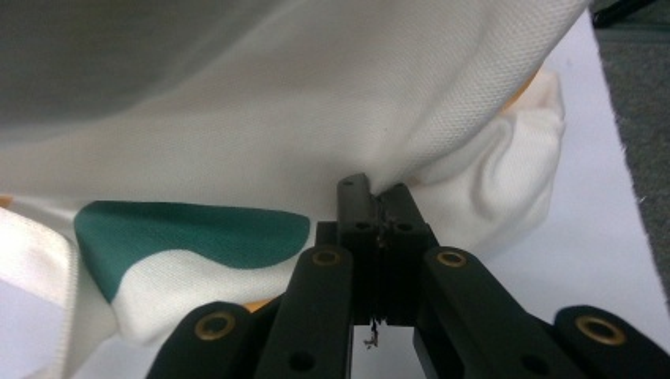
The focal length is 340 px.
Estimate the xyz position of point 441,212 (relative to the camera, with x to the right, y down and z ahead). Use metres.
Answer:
(0.042, 0.009, 0.135)

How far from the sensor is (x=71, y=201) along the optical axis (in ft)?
0.49

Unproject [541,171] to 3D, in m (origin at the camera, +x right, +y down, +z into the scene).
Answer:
(0.088, -0.007, 0.145)

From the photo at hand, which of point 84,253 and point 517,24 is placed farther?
point 84,253

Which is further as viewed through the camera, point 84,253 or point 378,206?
point 84,253

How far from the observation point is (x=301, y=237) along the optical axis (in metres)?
0.14

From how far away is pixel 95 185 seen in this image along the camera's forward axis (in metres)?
0.14

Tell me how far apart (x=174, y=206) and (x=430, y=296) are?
4.96 inches

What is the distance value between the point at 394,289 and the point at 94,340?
12.7 cm

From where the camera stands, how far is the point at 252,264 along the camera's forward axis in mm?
140

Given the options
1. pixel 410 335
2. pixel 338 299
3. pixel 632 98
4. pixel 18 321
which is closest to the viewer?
pixel 338 299

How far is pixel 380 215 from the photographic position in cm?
8.9

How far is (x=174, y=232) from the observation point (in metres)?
0.14

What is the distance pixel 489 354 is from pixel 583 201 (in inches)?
5.62

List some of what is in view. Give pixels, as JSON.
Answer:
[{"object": "fabric", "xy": [316, 101]}]

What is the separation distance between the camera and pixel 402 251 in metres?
0.08

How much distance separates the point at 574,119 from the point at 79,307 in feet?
0.80

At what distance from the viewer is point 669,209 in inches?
30.55
